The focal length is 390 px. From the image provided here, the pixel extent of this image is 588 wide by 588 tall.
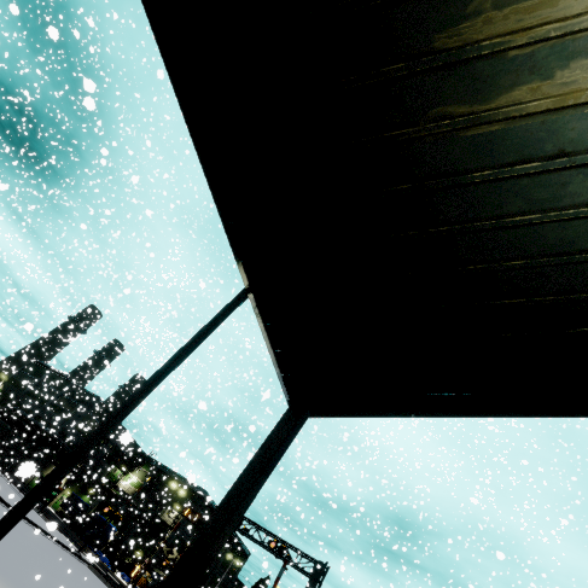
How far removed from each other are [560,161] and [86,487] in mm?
68832

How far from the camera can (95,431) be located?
6676mm

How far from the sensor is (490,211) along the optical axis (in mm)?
3771

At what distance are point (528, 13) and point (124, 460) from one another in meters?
75.9

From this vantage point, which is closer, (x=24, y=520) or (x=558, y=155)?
(x=558, y=155)

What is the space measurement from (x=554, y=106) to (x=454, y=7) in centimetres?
108

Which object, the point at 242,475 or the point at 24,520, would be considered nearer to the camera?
the point at 242,475

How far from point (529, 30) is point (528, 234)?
5.39 feet

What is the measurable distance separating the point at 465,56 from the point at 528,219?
1532 mm

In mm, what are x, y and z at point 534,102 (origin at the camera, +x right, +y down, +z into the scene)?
(1857, -1461, 3246)

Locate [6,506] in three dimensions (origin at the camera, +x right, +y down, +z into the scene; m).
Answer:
(-18.75, 13.92, 23.17)

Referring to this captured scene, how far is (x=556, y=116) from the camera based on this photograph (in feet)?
10.8

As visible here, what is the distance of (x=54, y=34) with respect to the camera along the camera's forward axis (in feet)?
19.6

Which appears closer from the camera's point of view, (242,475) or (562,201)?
(562,201)

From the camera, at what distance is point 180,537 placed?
182 feet

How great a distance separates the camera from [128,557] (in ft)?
158

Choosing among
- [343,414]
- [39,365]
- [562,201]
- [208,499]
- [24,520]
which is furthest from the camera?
[39,365]

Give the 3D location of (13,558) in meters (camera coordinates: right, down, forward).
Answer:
(-11.06, 10.46, 13.83)

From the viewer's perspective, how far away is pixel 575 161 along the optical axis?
135 inches

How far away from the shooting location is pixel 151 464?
6367 centimetres

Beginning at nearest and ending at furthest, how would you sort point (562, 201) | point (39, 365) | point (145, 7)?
point (145, 7), point (562, 201), point (39, 365)

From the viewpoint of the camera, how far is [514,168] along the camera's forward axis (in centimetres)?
353

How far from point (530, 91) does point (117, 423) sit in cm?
748
